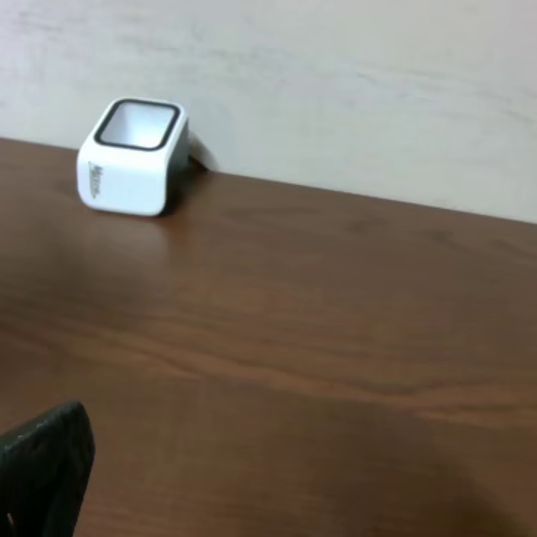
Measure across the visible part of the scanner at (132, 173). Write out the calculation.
True size ~ 11.9 cm
Endpoints: (132, 99), (132, 214)
Size in the image = 214 - 99 = 115 px
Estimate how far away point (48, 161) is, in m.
0.573
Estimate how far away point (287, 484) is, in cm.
25.8
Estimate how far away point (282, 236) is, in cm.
49.0
